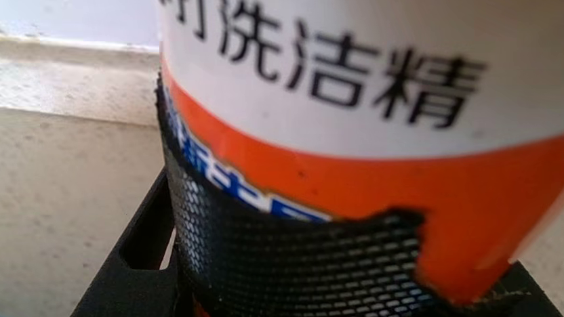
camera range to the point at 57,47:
9in
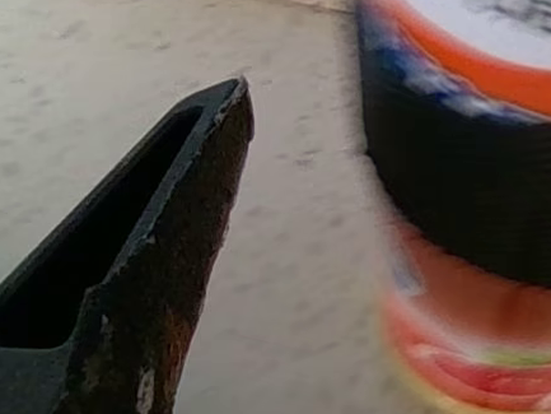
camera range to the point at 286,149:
9in
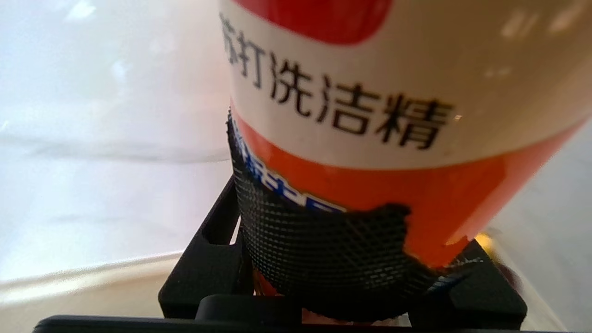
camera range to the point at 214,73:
13in
